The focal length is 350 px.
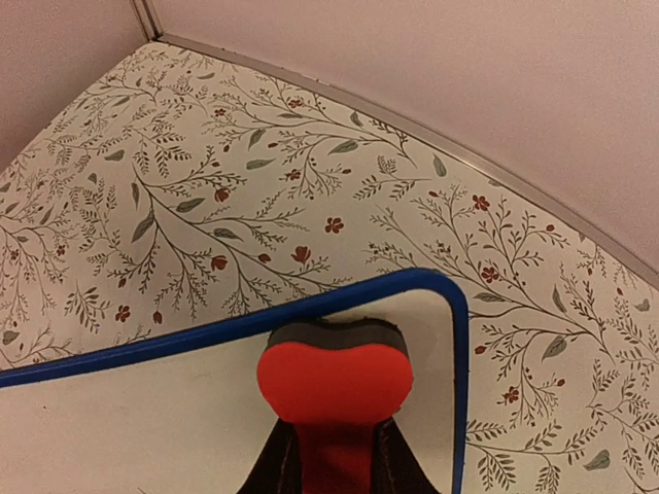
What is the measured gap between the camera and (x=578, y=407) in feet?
0.748

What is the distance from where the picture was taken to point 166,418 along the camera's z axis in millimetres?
103

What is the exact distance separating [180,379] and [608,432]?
0.338 meters

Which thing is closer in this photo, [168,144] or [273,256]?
[273,256]

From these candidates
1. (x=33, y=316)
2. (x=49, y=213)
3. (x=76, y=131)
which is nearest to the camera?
(x=33, y=316)

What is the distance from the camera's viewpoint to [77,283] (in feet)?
0.962

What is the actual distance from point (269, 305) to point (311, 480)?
8.84 inches

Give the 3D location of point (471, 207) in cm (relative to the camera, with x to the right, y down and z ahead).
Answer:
(13.4, -3.7, 31.9)

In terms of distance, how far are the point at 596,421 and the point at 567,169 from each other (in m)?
0.245

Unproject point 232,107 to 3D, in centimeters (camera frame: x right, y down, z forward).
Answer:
(-12.0, -16.7, 39.3)

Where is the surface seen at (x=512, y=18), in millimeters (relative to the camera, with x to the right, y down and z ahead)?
(151, -189, 223)

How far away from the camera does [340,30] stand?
0.346 m

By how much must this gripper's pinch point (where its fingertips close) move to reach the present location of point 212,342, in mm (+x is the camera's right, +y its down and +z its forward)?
(-36, -24, 2)

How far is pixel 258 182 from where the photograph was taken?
0.338 meters

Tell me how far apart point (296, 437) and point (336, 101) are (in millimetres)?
381

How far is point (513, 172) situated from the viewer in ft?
1.152

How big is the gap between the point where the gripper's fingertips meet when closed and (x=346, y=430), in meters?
0.014

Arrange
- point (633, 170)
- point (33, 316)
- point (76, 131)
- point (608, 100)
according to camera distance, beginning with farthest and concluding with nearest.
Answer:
1. point (76, 131)
2. point (33, 316)
3. point (633, 170)
4. point (608, 100)

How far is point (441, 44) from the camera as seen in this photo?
289mm

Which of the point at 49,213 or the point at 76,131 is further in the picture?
the point at 76,131

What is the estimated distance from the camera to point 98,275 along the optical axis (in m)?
0.297

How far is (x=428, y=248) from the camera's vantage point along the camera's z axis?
11.84 inches

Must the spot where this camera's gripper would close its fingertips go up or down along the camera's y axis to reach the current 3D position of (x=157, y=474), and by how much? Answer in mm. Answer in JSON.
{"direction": "down", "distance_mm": 46}

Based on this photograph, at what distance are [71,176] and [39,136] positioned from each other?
165 millimetres

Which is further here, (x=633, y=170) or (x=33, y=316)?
(x=33, y=316)

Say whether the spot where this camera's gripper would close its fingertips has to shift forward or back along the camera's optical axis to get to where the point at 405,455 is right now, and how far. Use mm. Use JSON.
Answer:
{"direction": "back", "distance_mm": 26}

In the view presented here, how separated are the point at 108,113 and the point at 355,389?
516mm
